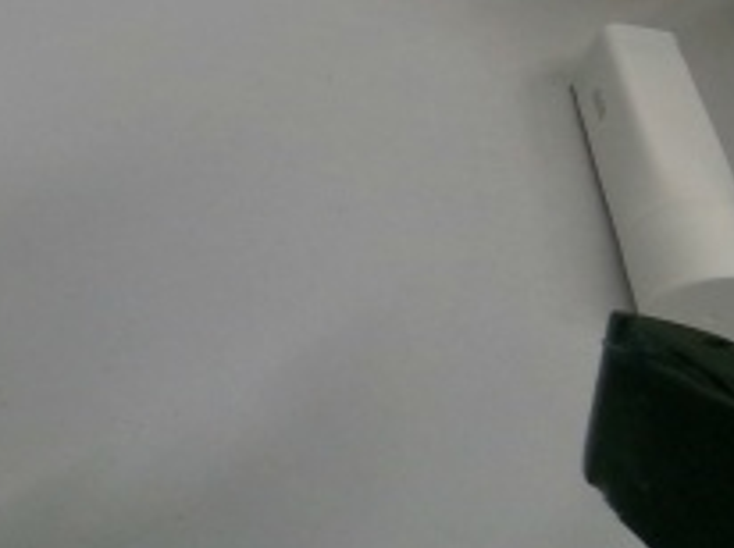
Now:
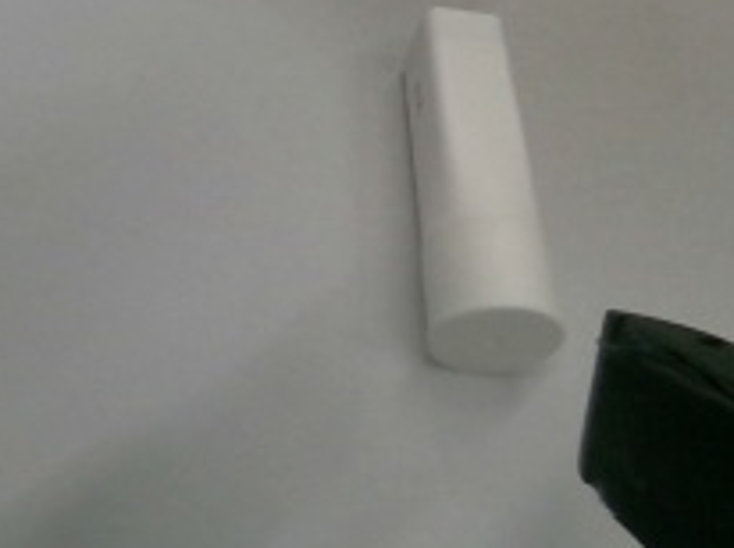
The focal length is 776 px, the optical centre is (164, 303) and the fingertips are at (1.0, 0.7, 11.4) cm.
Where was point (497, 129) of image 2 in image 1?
[690, 126]
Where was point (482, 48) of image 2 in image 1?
[662, 57]
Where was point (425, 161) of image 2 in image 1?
[612, 160]
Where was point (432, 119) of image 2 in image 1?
[621, 117]
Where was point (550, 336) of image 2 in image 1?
out of view
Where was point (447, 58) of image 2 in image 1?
[629, 64]
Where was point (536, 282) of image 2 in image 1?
out of view
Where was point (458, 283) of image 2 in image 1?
[675, 258]
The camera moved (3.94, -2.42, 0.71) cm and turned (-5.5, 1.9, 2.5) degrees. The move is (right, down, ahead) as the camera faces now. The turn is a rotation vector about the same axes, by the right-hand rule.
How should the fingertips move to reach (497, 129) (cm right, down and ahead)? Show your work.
In image 1: (690, 126)
Lens distortion: small
Corrected for the turn = (690, 126) rotated by (5.5, -1.9, -2.5) degrees = (658, 28)
Shift in x = 658 - 497 = 161 px
Pixels from centre = 658 - 164 = 494 px
Depth = (focal length · move right - pixels from centre · move ahead) / shift = (776 · 3.94 - 494 · 0.71) / 161 = (3057.44 - 350.74) / 161 = 2706.7 / 161 = 16.8 cm
Right of the camera = (x - centre x) · depth / focal length = (497 - 164) · 16.8 / 776 = 7.2 cm
Down from the camera = (y - centre y) · depth / focal length = (129 - 303) · 16.8 / 776 = -3.8 cm
From the fingertips = (right, down, depth) - fingertips = (7.2, -3.8, 16.8) - (1.0, 0.7, 11.4) = (6.2, -4.5, 5.4) cm
Is that point where the fingertips would close? no
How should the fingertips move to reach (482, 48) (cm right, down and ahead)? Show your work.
In image 1: (662, 57)
Lens distortion: small
Corrected for the turn = (662, 57) rotated by (5.5, -1.9, -2.5) degrees = (631, -43)
Shift in x = 631 - 482 = 149 px
Pixels from centre = 631 - 164 = 467 px
Depth = (focal length · move right - pixels from centre · move ahead) / shift = (776 · 3.94 - 467 · 0.71) / 149 = (3057.44 - 331.57) / 149 = 2725.87 / 149 = 18.3 cm
Right of the camera = (x - centre x) · depth / focal length = (482 - 164) · 18.3 / 776 = 7.5 cm
Down from the camera = (y - centre y) · depth / focal length = (48 - 303) · 18.3 / 776 = -6.0 cm
From the fingertips = (right, down, depth) - fingertips = (7.5, -6.0, 18.3) - (1.0, 0.7, 11.4) = (6.5, -6.7, 6.9) cm
Is that point where the fingertips would close? no
